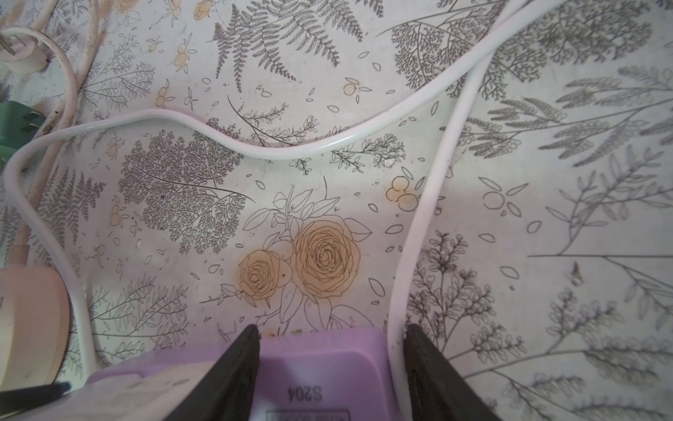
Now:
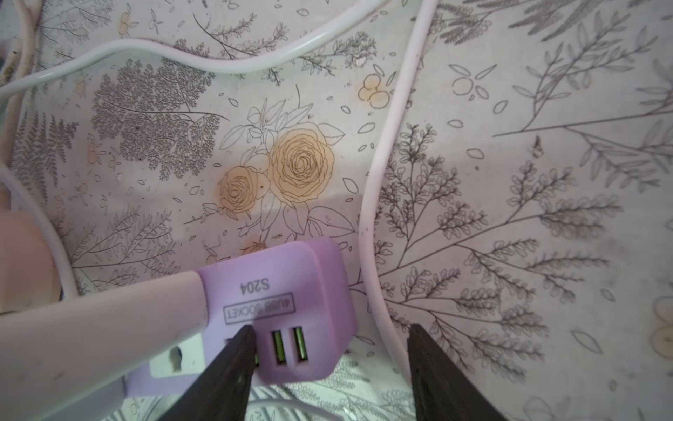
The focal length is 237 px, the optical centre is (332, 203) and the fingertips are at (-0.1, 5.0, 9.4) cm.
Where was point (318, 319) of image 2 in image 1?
out of view
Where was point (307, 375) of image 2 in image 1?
out of view
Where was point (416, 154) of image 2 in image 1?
[447, 264]
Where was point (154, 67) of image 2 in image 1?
[185, 141]
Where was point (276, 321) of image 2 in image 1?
out of view
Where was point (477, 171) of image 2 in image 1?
[512, 292]
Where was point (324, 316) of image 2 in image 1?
out of view
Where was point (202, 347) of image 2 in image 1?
out of view
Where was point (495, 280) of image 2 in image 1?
[538, 418]
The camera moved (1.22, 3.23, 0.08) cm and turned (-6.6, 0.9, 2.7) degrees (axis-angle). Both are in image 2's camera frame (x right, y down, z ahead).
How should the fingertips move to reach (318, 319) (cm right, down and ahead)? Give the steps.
Match in image 1: out of view, so can't triangulate
Depth by eye ≈ 8.2 cm
Right of the camera ≈ -0.5 cm
Down from the camera ≈ 3.8 cm
From the fingertips = (right, down, depth) − fingertips = (-0.5, 3.8, 8.2) − (-0.1, 5.0, 9.4) = (-0.4, -1.2, -1.2) cm
Between the fingers? maybe
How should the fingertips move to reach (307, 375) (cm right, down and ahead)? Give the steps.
Match in image 1: out of view, so can't triangulate
Depth by eye ≈ 8.3 cm
Right of the camera ≈ -0.9 cm
Down from the camera ≈ 5.7 cm
From the fingertips = (right, down, depth) − fingertips = (-0.9, 5.7, 8.3) − (-0.1, 5.0, 9.4) = (-0.8, 0.7, -1.1) cm
Between the fingers? yes
